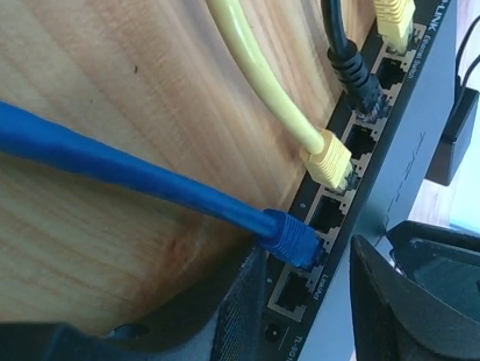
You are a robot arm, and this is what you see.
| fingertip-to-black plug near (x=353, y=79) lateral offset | right: 1.5 centimeters |
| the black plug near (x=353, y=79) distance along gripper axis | 3.7 centimeters |
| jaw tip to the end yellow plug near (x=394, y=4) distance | 8.5 centimeters |
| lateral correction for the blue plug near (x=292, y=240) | left: 0.4 centimeters |
